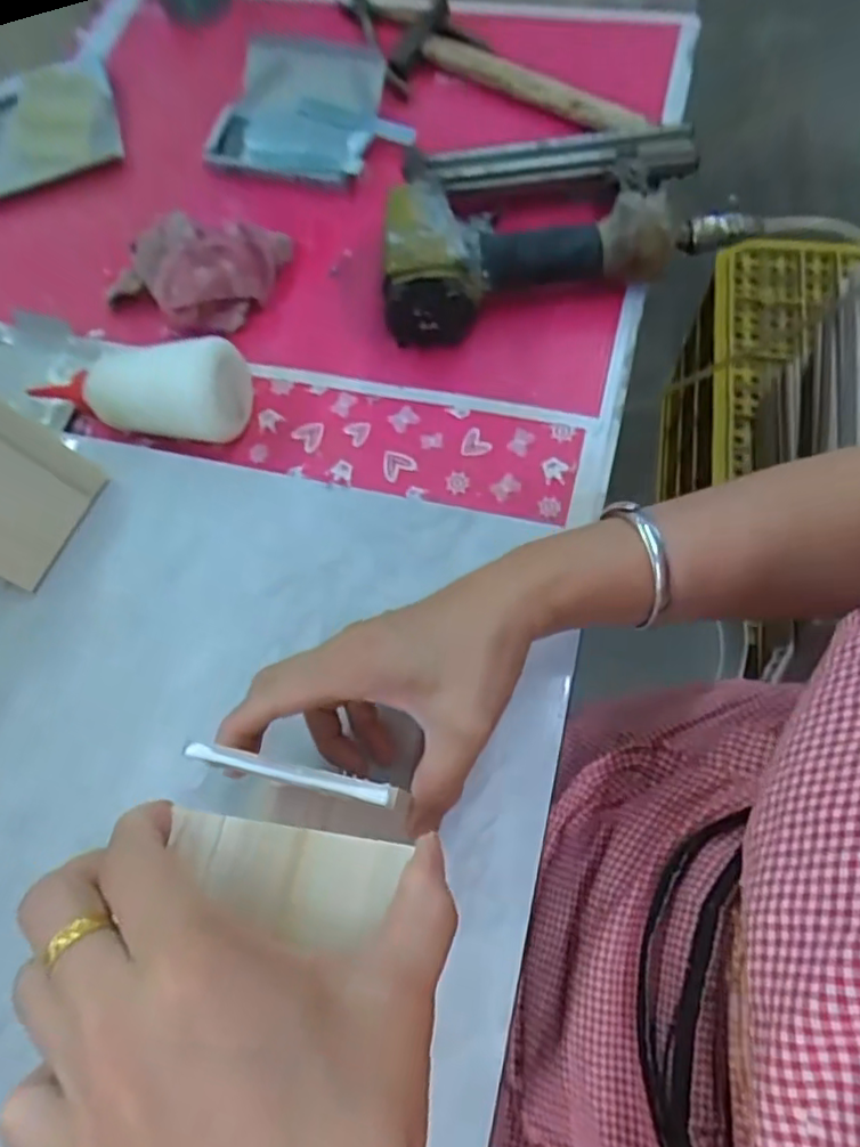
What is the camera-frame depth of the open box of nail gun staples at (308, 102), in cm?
57.7
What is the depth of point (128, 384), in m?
0.441
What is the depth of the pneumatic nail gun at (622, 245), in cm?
50.0
